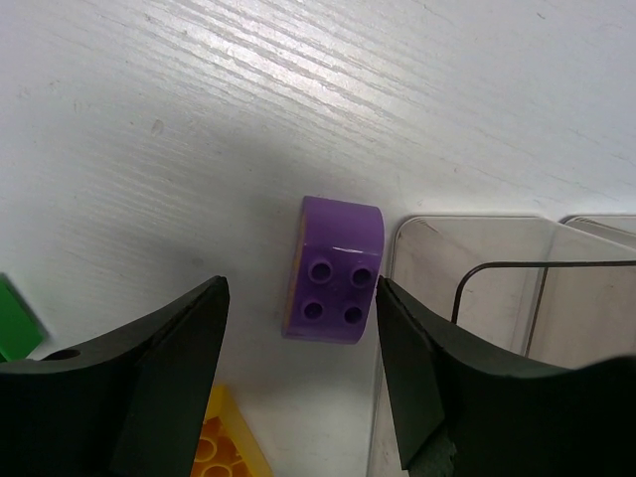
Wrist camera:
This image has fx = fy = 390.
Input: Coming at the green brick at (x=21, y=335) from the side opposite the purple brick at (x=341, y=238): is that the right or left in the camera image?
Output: left
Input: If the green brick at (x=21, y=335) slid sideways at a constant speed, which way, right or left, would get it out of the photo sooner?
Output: left
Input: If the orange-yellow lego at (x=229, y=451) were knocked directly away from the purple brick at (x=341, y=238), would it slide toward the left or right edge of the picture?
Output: left
